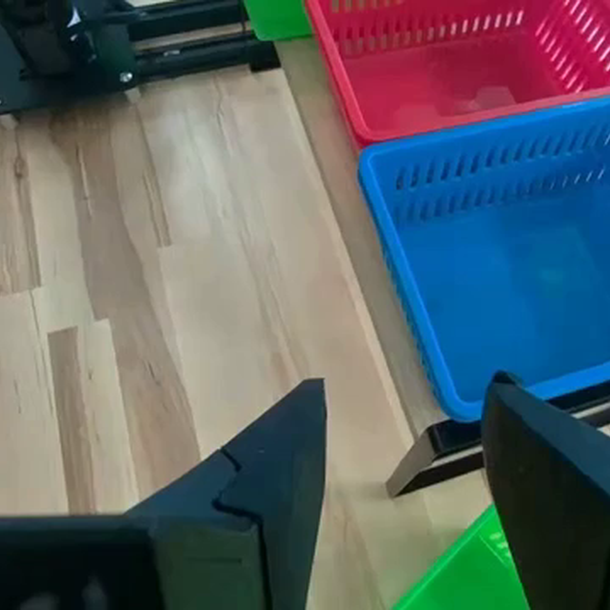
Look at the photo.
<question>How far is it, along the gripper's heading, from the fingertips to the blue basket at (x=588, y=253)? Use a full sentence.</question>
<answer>Looking down the gripper's axis, the fingertips are behind the blue basket at (x=588, y=253) by 11 inches.</answer>
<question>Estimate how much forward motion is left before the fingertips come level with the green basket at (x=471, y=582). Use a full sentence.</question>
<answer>Along the gripper's pointing direction, the green basket at (x=471, y=582) lies ahead of the fingertips by 7 inches.</answer>
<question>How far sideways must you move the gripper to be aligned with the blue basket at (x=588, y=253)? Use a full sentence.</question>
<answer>The left/right gap between the gripper fingers and the blue basket at (x=588, y=253) measures 6 inches to the right.</answer>
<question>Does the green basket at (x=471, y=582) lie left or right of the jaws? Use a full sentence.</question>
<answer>In the photo, the green basket at (x=471, y=582) is found to the right of the gripper.</answer>
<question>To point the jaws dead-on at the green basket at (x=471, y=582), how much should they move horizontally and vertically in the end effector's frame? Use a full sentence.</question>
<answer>The sideways and vertical offset from the gripper's axis to the green basket at (x=471, y=582) is 2 inches to the right and 9 inches down.</answer>
